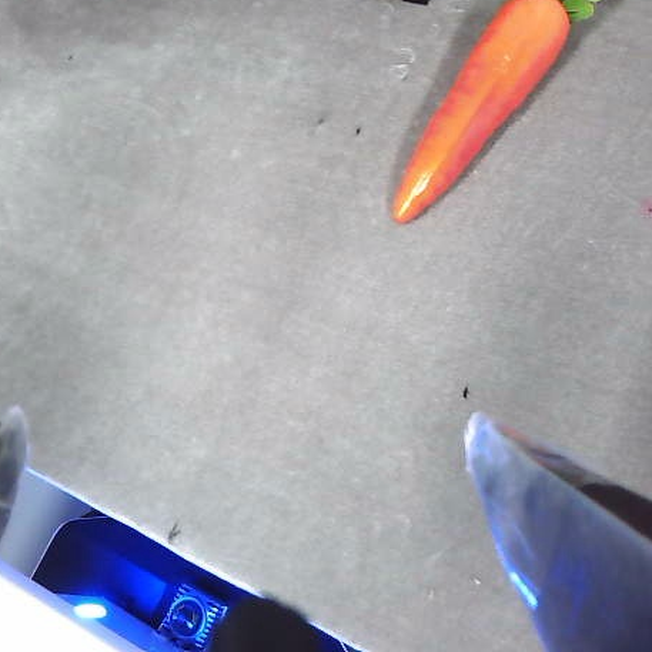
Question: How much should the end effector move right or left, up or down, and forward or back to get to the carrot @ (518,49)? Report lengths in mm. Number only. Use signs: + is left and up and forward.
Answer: [-140, +76, +248]

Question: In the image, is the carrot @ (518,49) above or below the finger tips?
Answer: above

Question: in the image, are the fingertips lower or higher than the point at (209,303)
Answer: lower

